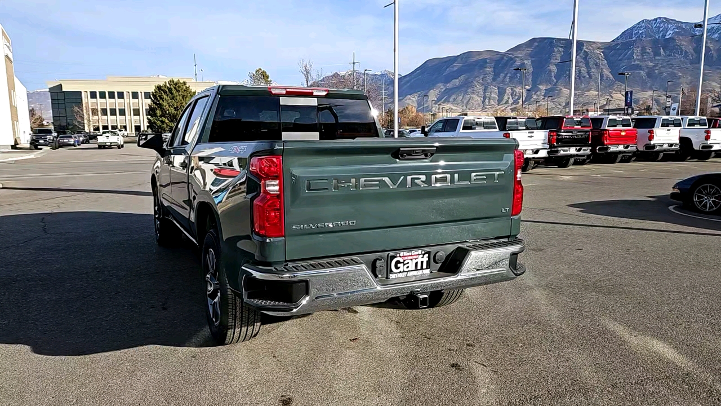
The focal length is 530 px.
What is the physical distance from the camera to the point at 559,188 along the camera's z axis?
14094 millimetres

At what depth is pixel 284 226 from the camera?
3.23m

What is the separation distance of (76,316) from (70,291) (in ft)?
2.73

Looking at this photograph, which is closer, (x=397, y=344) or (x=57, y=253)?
(x=397, y=344)

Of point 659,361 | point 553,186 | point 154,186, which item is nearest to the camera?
point 659,361

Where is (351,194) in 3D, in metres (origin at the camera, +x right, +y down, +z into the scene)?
(-0.06, -0.06, 3.37)

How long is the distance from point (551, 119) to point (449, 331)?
18.6m

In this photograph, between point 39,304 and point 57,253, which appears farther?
point 57,253

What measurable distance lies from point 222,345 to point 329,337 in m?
0.83

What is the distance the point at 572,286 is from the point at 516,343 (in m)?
1.77

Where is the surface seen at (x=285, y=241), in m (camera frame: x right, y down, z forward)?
(-0.47, 0.24, 3.26)

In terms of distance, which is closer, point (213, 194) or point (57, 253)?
point (213, 194)

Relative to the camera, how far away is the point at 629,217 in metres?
9.45

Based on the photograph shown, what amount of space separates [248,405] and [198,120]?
319cm

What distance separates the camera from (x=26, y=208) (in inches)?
440

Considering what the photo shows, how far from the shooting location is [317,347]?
13.2 feet

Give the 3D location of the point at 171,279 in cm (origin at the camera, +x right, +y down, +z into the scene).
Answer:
(-208, 84, 580)

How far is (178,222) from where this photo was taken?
580cm

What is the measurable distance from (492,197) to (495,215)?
0.46 feet

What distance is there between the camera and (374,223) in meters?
3.49

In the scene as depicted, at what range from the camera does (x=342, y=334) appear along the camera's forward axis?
169 inches

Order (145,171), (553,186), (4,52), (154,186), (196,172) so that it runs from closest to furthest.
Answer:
(196,172), (154,186), (553,186), (145,171), (4,52)

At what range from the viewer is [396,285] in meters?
3.55
